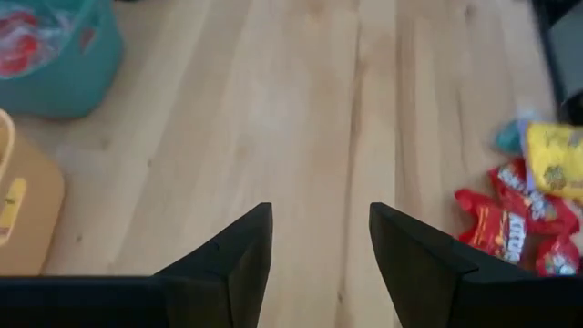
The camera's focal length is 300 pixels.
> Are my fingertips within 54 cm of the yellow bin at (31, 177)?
yep
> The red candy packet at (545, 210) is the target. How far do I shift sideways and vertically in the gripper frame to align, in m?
0.222 m right / 0.075 m down
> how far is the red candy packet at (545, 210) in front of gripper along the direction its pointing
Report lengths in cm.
14.5 cm
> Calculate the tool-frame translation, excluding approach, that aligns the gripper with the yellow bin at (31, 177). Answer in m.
0.204 m left / 0.025 m down
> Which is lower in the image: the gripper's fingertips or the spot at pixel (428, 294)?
the spot at pixel (428, 294)
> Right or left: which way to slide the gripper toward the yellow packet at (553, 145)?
right
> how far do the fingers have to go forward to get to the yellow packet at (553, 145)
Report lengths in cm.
17.8 cm
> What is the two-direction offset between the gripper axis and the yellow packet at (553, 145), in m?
0.241 m right / 0.021 m down
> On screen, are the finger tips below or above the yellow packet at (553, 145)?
below
